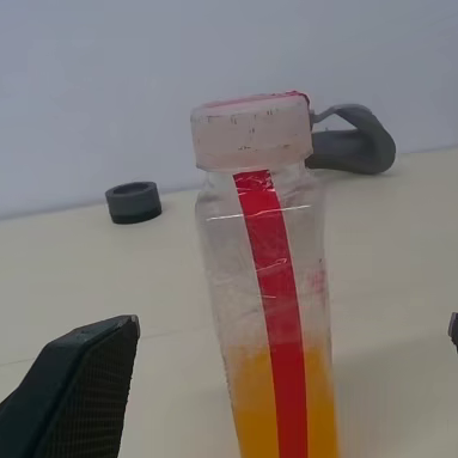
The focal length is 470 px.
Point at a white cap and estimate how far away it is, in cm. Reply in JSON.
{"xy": [258, 132], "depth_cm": 13.8}
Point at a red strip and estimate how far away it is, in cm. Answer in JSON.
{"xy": [261, 206], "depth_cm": 14.4}
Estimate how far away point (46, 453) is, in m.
0.061
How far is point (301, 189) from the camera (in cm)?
14.7
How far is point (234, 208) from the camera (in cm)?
14.5
